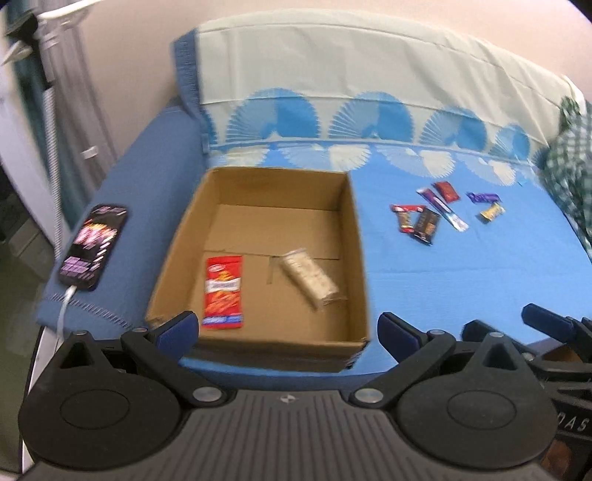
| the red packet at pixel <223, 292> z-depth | 17.4 in. |
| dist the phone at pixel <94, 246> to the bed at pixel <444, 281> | 24.7 in. |
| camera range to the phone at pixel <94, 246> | 13.2 in. |
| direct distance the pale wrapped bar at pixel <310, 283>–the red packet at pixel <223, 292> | 5.7 in. |
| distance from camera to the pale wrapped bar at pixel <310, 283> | 17.1 in. |
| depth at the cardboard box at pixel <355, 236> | 16.9 in. |
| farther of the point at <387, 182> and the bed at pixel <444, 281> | The point at <387, 182>. |
